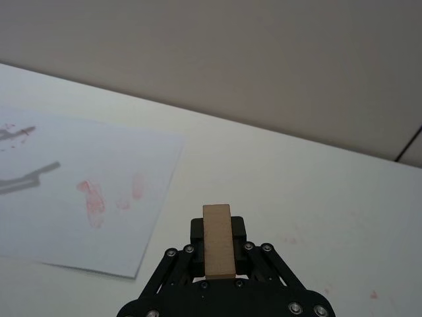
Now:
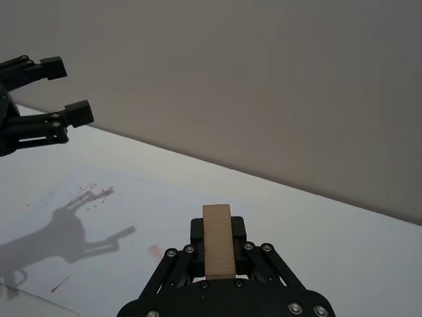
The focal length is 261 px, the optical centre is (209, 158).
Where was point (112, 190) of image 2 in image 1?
[33, 129]
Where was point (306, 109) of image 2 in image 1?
[239, 29]
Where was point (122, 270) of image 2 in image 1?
[45, 204]
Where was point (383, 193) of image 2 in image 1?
[315, 118]
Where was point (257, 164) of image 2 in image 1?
[195, 98]
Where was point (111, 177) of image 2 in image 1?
[32, 117]
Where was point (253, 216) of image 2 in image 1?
[190, 147]
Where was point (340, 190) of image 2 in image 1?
[277, 119]
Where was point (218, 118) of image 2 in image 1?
[150, 46]
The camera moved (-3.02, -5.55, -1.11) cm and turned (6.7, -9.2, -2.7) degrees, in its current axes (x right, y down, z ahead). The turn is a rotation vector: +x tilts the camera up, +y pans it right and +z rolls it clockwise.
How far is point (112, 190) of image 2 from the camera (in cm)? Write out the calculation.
In image 1: (33, 129)
Lens distortion: small
Corrected for the turn = (33, 129) rotated by (-6.7, 9.2, 2.7) degrees = (90, 154)
Parallax in y = 154 - 190 = -36 px
Pixels from centre = 154 - 158 = -4 px
Depth = (focal length * move down - pixels from centre * move ahead) / parallax = (261 * (-5.55) - (-4) * (-1.11)) / (-36) = (-1448.55 - 4.44) / (-36) = -1452.99 / (-36) = 40.4 cm
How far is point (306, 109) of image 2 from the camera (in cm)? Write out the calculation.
In image 1: (239, 29)
Lens distortion: small
Corrected for the turn = (239, 29) rotated by (-6.7, 9.2, 2.7) degrees = (285, 64)
Parallax in y = 64 - 109 = -45 px
Pixels from centre = 64 - 158 = -94 px
Depth = (focal length * move down - pixels from centre * move ahead) / parallax = (261 * (-5.55) - (-94) * (-1.11)) / (-45) = (-1448.55 - 104.34) / (-45) = -1552.89 / (-45) = 34.5 cm
